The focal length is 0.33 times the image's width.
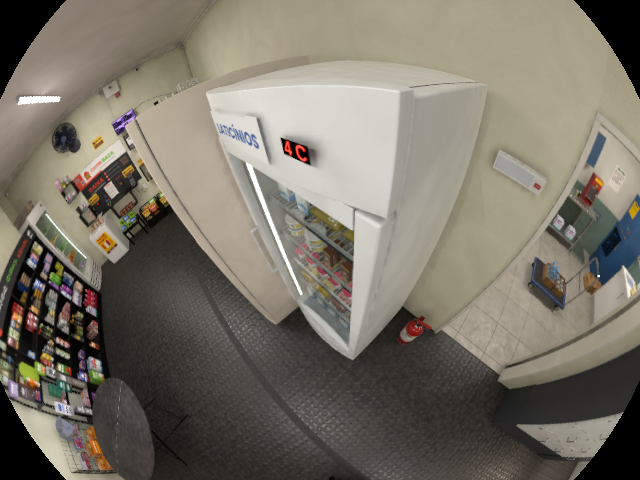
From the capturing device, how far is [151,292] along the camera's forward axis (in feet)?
7.741

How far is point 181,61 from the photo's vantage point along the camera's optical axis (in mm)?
2202

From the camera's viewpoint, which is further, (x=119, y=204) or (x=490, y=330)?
(x=119, y=204)

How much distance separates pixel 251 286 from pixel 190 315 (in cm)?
144.5

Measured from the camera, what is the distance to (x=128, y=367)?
1605 mm

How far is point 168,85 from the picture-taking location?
2.340 m

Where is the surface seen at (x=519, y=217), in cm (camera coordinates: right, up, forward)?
(89.5, 10.1, 63.9)

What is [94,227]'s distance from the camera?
2.270m

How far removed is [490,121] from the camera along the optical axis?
0.535 metres

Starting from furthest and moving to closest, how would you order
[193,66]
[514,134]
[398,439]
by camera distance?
[193,66]
[398,439]
[514,134]

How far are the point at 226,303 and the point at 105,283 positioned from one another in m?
3.185

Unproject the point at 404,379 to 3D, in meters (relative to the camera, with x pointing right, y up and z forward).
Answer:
(0.761, -1.257, 1.501)

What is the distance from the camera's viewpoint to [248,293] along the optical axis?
1.404 m

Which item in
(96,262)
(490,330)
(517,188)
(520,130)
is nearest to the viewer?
(520,130)

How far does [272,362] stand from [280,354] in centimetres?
11.5

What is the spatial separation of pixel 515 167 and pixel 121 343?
168.06 inches

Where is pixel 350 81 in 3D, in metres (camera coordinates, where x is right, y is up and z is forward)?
(0.037, 0.193, 0.204)

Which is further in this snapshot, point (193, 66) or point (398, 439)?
point (193, 66)

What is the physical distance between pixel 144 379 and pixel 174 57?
5.000 m

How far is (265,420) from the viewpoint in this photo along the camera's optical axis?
4.496 feet

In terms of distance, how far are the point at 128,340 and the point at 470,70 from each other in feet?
13.552

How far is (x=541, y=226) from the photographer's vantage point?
21.48 inches

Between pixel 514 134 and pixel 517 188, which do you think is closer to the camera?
pixel 514 134
